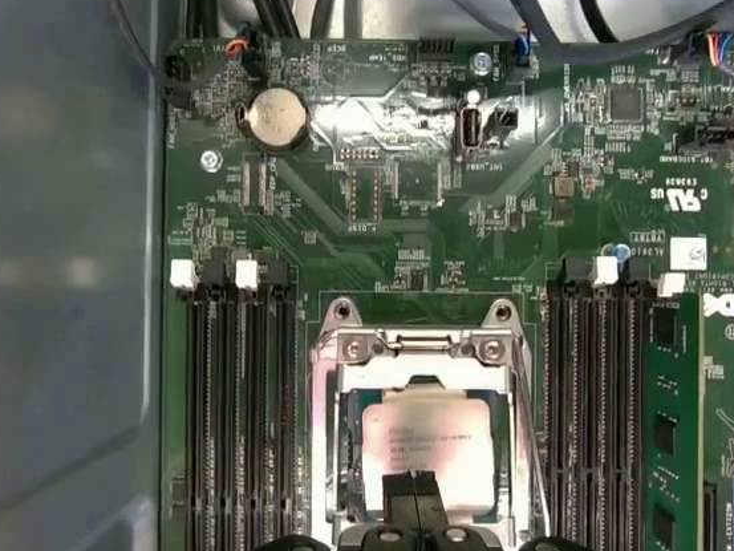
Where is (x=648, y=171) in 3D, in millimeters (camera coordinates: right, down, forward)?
(100, -37, 183)

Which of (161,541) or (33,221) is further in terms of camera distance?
(161,541)

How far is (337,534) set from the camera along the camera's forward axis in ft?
0.57

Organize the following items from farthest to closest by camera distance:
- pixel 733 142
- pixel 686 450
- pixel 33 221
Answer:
pixel 733 142
pixel 686 450
pixel 33 221

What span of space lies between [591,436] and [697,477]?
1.38 inches

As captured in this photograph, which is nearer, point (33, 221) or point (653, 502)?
point (33, 221)

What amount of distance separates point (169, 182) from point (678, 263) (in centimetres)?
18.2

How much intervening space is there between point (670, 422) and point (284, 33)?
0.19 metres

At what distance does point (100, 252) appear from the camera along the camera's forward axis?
150mm

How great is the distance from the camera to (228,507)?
7.07 inches

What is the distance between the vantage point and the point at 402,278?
0.602 ft

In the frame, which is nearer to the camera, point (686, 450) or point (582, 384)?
point (686, 450)

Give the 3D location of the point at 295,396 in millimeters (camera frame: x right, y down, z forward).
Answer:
(-25, 42, 181)

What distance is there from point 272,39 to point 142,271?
9.3 centimetres

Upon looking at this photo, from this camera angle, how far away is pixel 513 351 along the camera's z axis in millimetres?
179

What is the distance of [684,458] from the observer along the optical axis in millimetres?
154

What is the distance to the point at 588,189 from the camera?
18.3cm

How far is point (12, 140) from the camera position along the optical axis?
11.3cm

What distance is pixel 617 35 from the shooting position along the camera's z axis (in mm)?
198

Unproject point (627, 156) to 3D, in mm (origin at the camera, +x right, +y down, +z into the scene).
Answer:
(92, -42, 184)

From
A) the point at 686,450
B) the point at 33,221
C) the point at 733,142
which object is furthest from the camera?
the point at 733,142

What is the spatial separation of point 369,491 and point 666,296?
4.51 inches

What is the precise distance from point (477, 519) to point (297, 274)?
10.4cm
